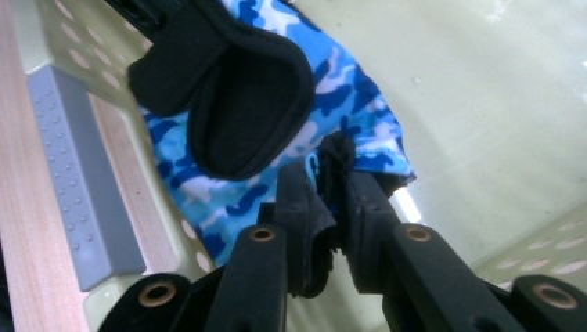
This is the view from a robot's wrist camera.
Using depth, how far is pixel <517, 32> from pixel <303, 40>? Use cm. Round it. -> 15 centimetres.
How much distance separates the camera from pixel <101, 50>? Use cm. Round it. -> 14 centimetres.
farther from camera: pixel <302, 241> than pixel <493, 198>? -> No.
